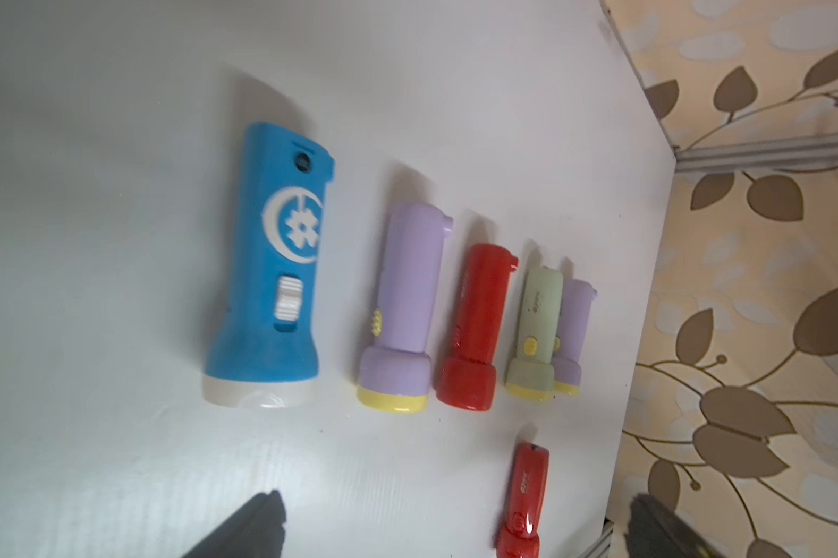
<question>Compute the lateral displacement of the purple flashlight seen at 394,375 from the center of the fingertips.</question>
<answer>left: 36 millimeters</answer>
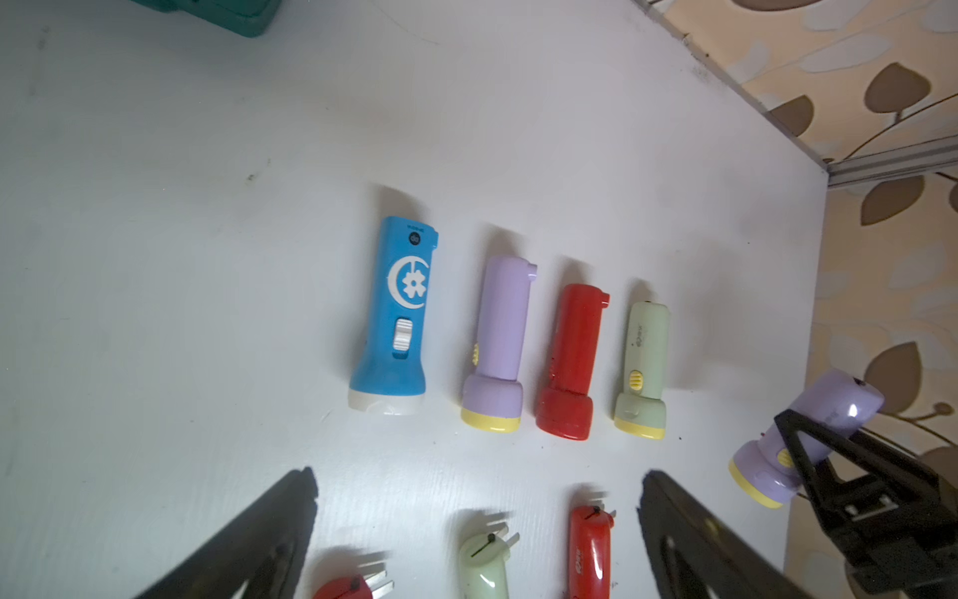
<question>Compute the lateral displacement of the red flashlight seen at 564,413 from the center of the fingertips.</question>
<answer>right: 70 millimeters</answer>
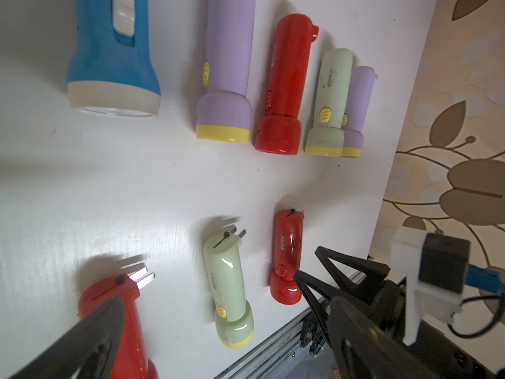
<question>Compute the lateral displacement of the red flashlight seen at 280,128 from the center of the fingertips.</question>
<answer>right: 53 millimeters</answer>
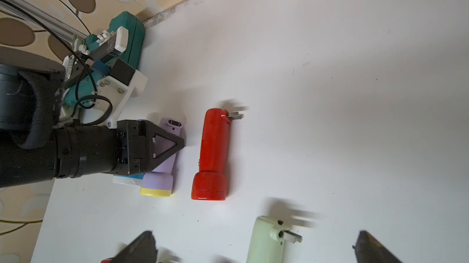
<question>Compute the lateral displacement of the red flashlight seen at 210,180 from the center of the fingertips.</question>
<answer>left: 59 millimeters</answer>
